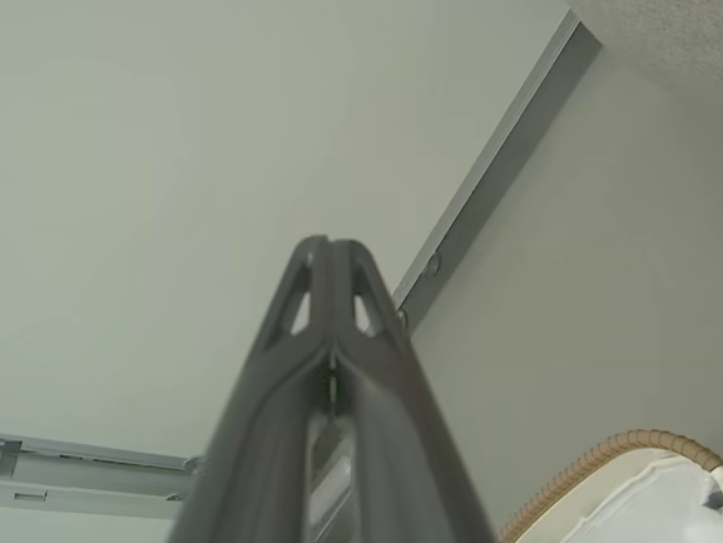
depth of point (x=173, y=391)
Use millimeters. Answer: Looks like 839 millimeters.
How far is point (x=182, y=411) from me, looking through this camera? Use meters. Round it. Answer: Approximately 0.87 meters.
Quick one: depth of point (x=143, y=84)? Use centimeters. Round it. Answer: The camera is 58 centimeters from point (x=143, y=84).
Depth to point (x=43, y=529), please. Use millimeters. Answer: The depth is 710 millimeters.
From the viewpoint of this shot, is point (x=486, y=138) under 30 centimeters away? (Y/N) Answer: N
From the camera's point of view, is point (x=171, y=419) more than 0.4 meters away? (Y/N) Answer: Y
